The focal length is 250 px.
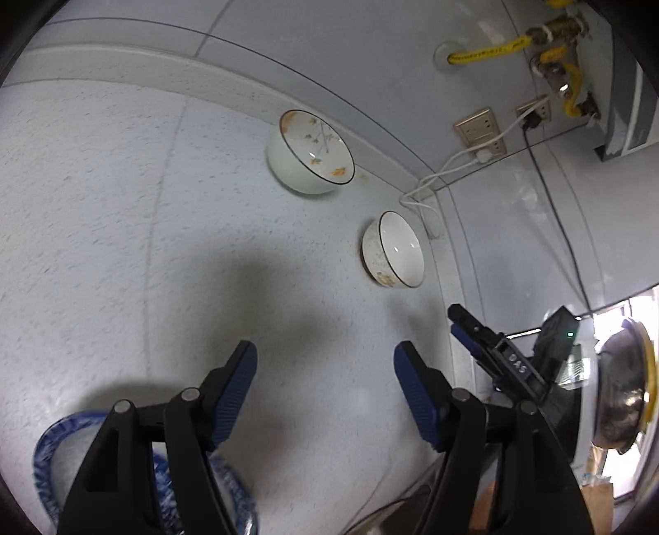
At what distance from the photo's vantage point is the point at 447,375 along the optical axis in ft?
1.515

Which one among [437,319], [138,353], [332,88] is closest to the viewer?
[138,353]

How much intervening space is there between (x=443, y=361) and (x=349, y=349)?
286 millimetres

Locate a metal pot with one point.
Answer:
(622,386)

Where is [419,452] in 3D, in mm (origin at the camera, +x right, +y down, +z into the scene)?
(160, 306, 340)

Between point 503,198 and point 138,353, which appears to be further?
point 503,198

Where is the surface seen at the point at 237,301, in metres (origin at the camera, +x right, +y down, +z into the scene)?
(-0.082, 0.023, 0.221)

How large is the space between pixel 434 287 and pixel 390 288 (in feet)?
0.585

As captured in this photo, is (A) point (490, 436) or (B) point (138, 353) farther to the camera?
(B) point (138, 353)

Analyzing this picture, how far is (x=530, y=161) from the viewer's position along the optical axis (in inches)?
15.17

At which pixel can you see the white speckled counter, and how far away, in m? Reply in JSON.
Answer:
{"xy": [123, 246], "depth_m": 0.158}

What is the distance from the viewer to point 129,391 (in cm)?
13.3

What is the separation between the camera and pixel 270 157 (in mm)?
269

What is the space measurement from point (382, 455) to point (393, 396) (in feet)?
0.303

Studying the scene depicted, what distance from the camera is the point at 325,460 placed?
0.227 m

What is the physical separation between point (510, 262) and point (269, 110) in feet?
1.711

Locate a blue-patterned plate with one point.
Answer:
(61, 457)

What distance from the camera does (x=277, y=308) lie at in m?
0.248

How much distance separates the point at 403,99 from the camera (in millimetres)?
302

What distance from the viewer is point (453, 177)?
0.504m
